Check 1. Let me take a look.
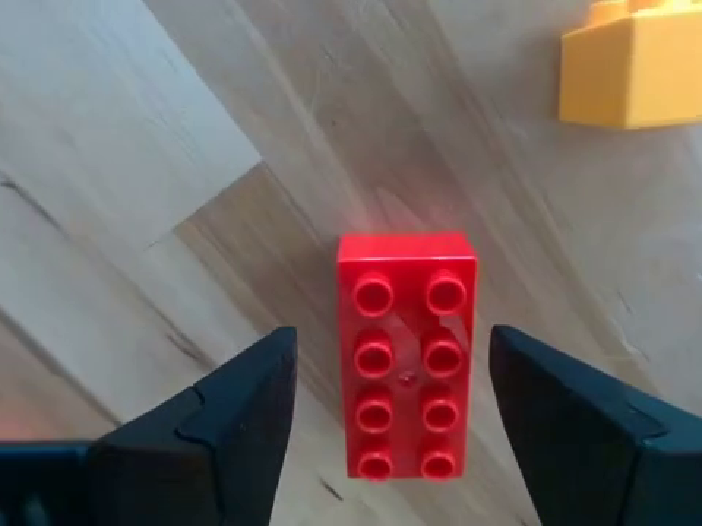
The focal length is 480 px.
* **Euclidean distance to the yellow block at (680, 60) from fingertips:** 7.5cm
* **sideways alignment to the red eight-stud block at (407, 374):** right: 0.2cm
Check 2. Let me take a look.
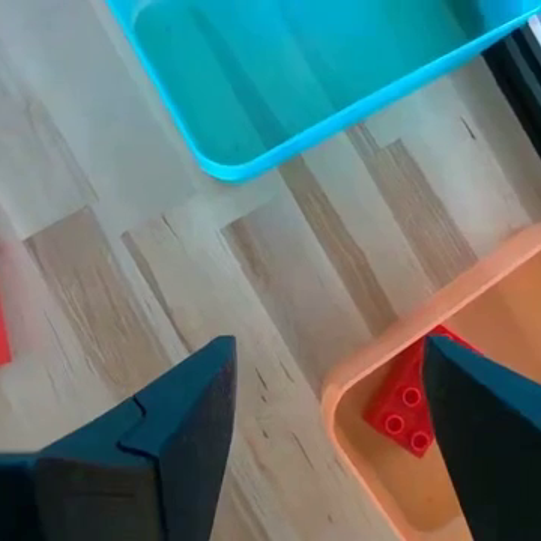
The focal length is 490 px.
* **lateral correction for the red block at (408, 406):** right
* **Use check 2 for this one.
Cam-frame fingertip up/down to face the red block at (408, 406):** down
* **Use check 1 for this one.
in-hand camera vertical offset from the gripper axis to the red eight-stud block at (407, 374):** down: 0.8cm
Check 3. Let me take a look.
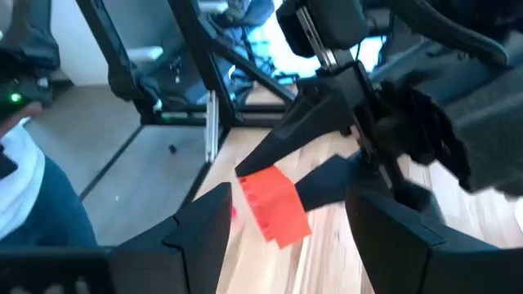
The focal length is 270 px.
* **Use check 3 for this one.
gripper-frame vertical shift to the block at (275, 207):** down: 1.8cm
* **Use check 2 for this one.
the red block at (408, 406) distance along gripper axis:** 10.9cm
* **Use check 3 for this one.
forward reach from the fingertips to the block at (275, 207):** 1.8cm
